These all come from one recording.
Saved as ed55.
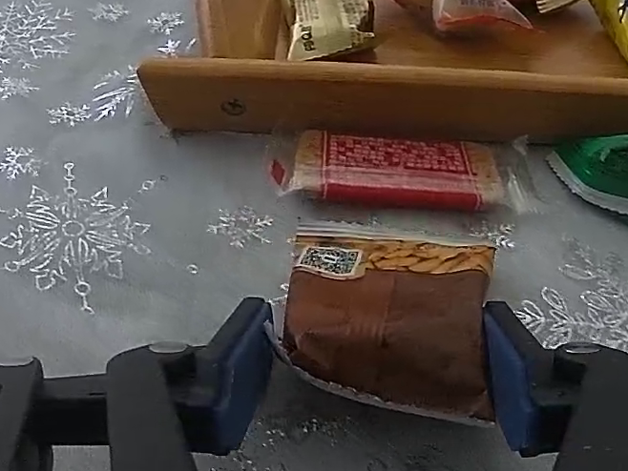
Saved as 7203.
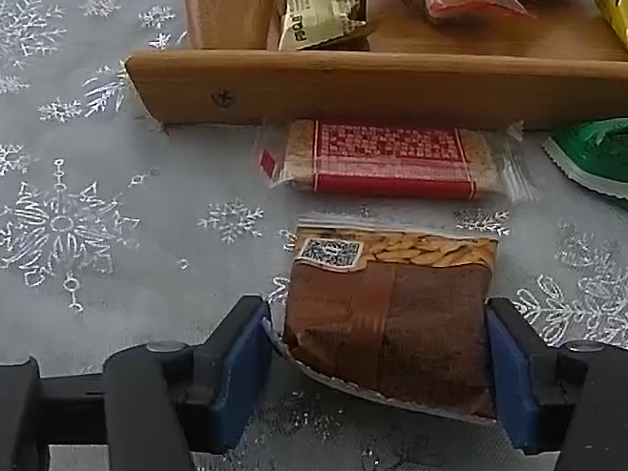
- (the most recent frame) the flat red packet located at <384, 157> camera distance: 21 cm
